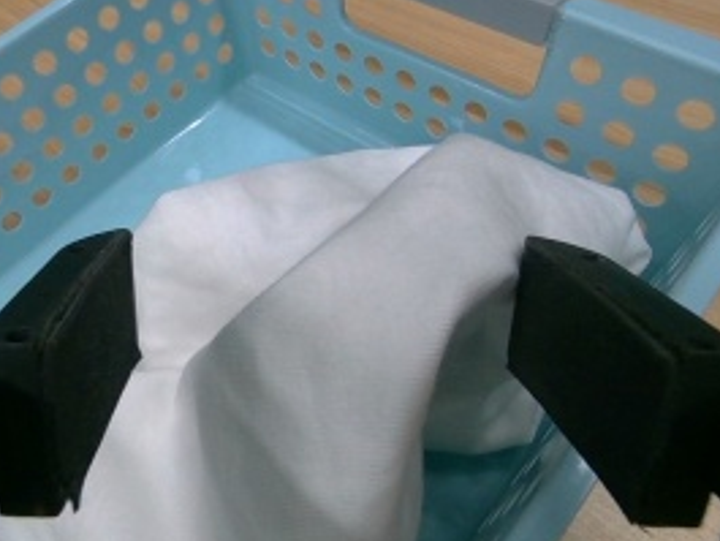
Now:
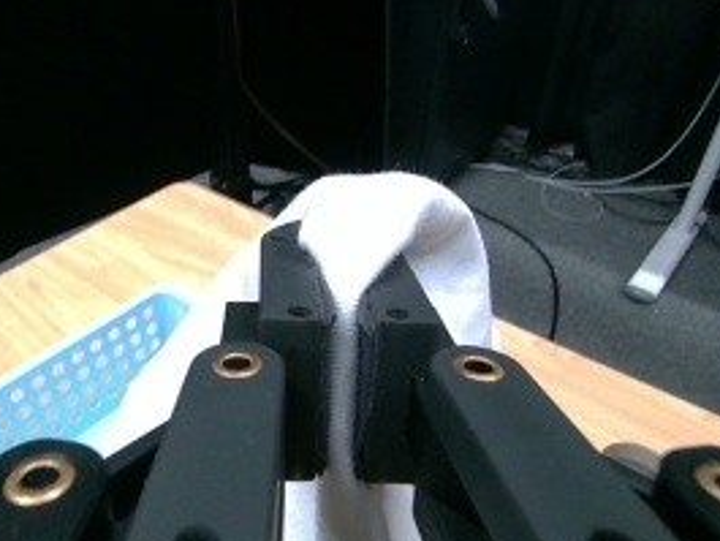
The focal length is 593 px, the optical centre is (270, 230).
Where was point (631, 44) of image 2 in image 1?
out of view
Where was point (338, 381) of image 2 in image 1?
moved
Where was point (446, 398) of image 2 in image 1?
on the gripper
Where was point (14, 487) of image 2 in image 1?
on the gripper
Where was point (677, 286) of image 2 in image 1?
out of view
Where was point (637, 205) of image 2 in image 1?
out of view
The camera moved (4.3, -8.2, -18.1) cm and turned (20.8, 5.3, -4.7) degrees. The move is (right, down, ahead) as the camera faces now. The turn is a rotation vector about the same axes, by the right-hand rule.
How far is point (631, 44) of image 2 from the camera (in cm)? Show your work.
In image 1: out of view, so can't triangulate
Estimated depth: about 168.2 cm
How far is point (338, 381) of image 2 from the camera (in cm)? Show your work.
In image 1: it moved, so can't triangulate
Estimated depth: about 8.7 cm
